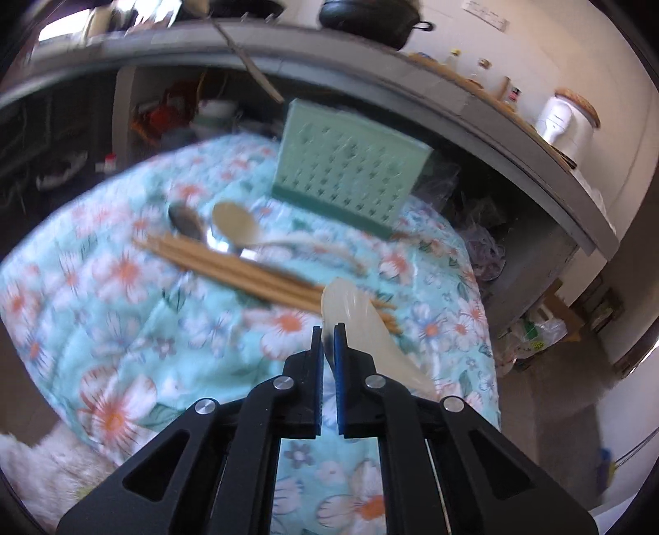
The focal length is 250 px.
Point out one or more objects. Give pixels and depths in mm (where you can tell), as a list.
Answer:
- steel spoon (187, 221): 232 mm
- translucent white rice paddle (354, 319)
- mint green perforated utensil holder (350, 168): 300 mm
- cream spoon (236, 222): 243 mm
- blue floral cloth (103, 296)

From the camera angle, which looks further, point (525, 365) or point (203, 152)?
point (525, 365)

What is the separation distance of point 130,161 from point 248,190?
754mm

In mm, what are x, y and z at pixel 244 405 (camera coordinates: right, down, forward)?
(-25, 41, 67)

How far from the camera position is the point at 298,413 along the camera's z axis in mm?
70

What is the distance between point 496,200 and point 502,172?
11.33 inches

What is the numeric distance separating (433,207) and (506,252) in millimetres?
277

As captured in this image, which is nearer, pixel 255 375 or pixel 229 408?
pixel 229 408

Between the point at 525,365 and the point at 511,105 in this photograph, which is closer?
the point at 511,105

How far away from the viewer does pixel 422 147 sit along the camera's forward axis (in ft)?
0.859

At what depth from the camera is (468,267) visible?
0.403 m

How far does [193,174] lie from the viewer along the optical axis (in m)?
0.309

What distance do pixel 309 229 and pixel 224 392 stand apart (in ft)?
0.653

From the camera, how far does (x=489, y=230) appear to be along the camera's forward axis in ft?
2.224

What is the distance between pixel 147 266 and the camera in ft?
0.574

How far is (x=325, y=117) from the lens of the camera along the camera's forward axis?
26.7cm

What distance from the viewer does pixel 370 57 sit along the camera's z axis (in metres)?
0.326

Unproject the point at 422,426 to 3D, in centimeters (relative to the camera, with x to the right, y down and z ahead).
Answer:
(2.9, 4.7, 6.3)
